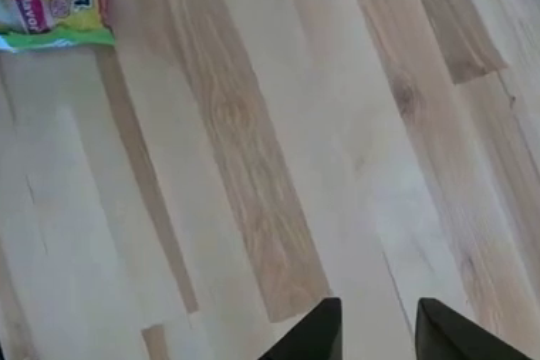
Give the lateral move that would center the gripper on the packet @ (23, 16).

Left by 214 mm.

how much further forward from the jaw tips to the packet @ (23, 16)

230 mm.

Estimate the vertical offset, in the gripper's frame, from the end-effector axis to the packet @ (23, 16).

Up by 86 mm.

